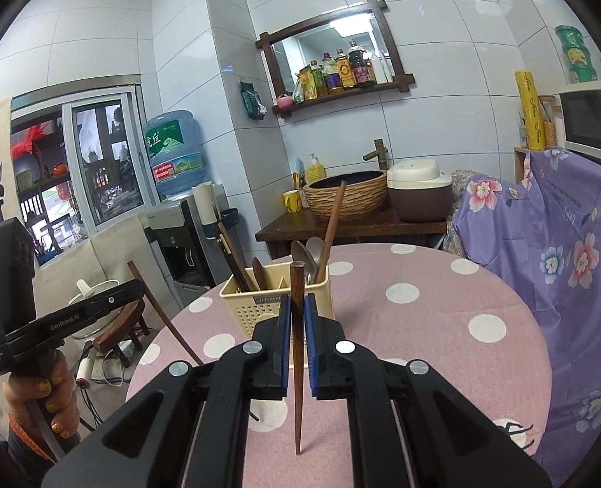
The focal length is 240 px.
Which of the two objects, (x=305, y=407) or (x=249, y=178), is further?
(x=249, y=178)

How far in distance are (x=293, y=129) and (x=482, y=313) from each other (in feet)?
4.12

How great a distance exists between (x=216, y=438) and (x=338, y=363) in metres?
0.05

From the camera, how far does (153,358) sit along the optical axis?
15.74 inches

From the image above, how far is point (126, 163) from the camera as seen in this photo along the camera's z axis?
98.3cm

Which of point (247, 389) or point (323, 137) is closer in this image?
point (247, 389)

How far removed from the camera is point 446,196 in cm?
65.7

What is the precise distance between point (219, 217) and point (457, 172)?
1.09 meters

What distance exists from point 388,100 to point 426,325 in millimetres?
1072

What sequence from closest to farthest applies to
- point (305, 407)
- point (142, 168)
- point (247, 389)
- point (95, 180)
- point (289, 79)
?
point (247, 389) < point (305, 407) < point (95, 180) < point (142, 168) < point (289, 79)

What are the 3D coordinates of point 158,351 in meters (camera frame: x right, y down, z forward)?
(-0.313, 0.239, 0.422)

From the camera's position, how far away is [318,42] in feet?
3.12

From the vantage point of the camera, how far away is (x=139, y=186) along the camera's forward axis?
1.03 metres

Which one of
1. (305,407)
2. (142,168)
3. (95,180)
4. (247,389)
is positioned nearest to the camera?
(247,389)

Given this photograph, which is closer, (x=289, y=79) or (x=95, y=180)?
(x=95, y=180)

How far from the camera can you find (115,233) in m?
0.89

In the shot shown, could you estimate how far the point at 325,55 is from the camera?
908 millimetres

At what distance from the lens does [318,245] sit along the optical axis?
30.6 cm

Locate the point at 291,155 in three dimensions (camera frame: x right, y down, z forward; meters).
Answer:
(-0.048, -0.512, 1.316)

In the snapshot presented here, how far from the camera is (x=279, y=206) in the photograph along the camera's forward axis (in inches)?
49.02

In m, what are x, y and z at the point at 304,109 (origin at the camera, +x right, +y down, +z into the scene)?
(0.021, -0.737, 1.165)

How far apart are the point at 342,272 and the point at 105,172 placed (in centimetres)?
124.8

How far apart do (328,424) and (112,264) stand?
1112 mm
